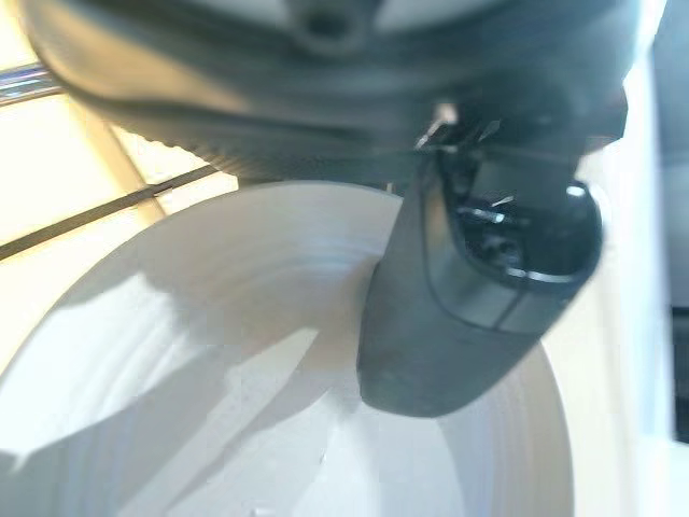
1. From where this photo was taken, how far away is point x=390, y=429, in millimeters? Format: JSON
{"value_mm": 109}
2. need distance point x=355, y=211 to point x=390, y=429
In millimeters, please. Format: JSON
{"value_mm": 71}
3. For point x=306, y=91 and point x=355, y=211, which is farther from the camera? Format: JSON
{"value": "point x=355, y=211"}
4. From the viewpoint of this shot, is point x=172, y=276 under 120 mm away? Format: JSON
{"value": true}
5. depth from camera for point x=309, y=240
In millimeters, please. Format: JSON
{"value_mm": 98}
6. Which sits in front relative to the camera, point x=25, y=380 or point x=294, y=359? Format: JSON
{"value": "point x=25, y=380"}
